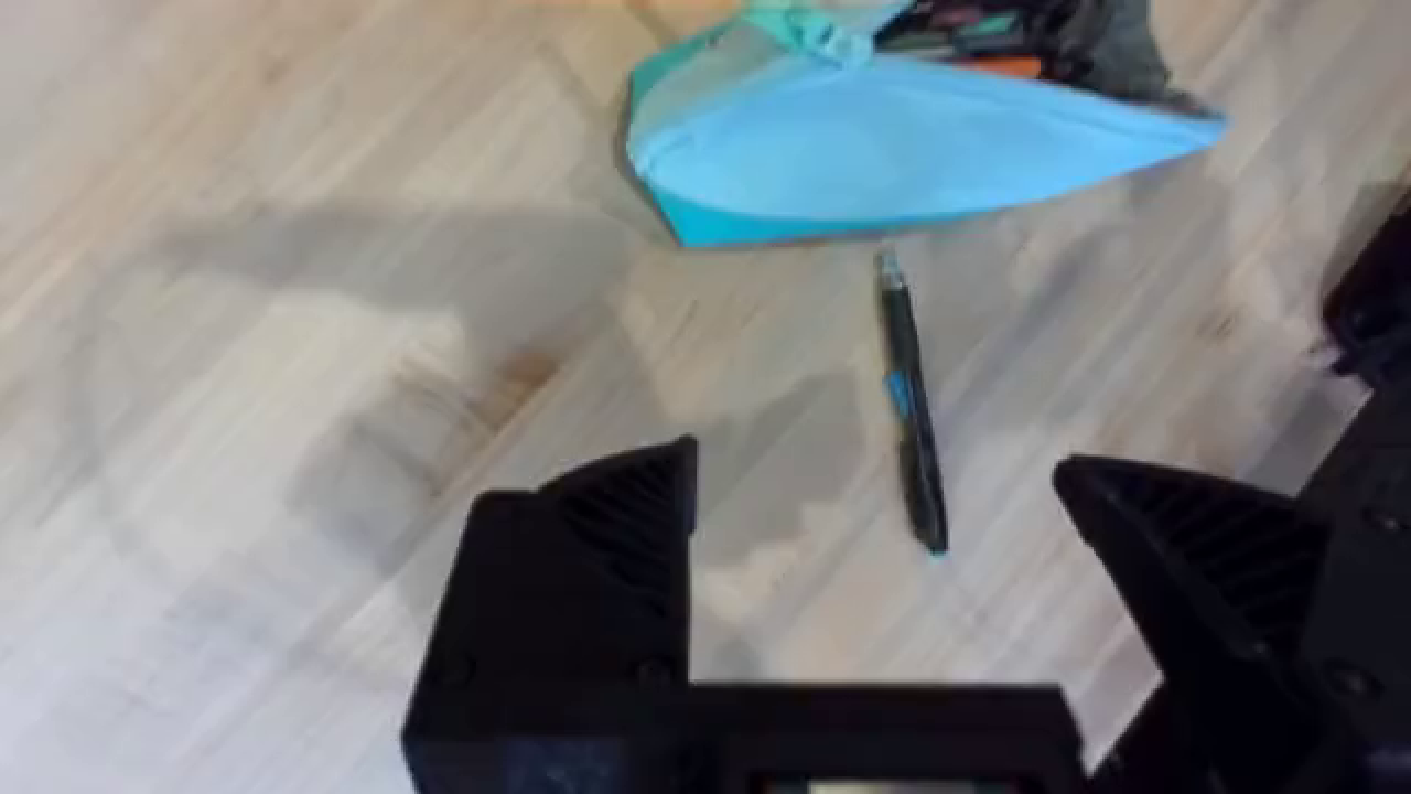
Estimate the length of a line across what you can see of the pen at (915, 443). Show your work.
Physical size ~ 14.1 cm
Edges: (886, 253), (932, 553)
Size in the image = sqrt((932 - 886)**2 + (553 - 253)**2) = 304 px
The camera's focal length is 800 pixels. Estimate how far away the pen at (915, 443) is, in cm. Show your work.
Depth = focal length * physical size / size in the image = 800 * 14.1 / 304 = 37.1 cm
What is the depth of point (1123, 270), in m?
0.409
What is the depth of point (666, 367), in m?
0.337
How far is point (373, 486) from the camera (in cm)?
30.4
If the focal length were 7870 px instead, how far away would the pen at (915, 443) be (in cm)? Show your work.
Depth = focal length * physical size / size in the image = 7870 * 14.1 / 304 = 365.0 cm
